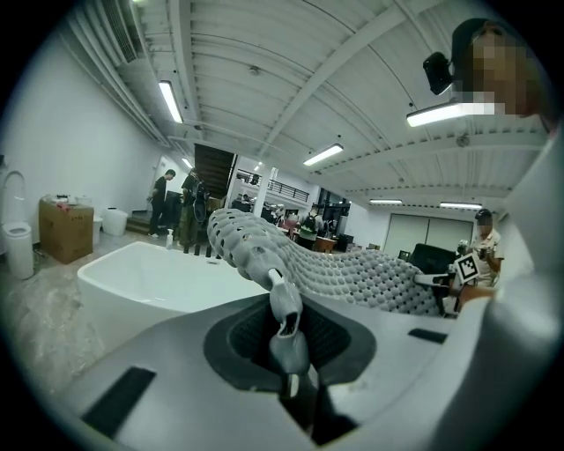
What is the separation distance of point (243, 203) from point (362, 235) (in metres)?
5.220

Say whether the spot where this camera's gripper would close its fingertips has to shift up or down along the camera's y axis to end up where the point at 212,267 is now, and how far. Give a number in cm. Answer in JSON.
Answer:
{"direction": "down", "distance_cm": 27.1}

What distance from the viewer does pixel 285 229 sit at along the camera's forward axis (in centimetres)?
425.2

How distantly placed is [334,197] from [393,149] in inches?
161.12

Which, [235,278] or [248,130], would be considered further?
[248,130]

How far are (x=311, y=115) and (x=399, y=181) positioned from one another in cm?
301.4

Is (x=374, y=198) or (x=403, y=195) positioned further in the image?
(x=374, y=198)

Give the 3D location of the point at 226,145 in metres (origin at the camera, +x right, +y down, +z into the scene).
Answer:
(-1.577, -2.254, 3.215)

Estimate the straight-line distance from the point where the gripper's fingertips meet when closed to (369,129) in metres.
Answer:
2.768

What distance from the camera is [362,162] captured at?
2.559 metres

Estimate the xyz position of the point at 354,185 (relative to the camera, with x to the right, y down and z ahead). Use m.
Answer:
(2.511, -1.443, 4.248)

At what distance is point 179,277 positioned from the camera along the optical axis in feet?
2.171

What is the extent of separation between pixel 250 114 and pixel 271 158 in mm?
1705

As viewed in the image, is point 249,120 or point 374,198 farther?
point 374,198

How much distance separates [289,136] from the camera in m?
2.657

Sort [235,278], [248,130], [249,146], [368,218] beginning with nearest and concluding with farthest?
[235,278] → [248,130] → [249,146] → [368,218]

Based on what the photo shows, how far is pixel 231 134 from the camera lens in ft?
9.548

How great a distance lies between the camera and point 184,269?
2.494 feet

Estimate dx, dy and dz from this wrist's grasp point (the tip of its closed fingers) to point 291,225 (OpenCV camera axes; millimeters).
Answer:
(257, -63, 4361)

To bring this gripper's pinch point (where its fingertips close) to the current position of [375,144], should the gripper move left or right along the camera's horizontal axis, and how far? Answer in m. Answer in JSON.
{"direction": "right", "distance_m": 1.764}

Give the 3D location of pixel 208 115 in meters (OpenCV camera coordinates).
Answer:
(-1.658, -2.449, 2.197)

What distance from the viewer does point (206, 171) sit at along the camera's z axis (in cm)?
397.8

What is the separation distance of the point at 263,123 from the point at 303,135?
867mm

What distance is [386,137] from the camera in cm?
173.1

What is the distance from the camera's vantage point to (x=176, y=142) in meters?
2.952

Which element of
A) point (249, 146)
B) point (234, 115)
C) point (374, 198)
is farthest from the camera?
point (374, 198)

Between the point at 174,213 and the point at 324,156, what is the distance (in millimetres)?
4315
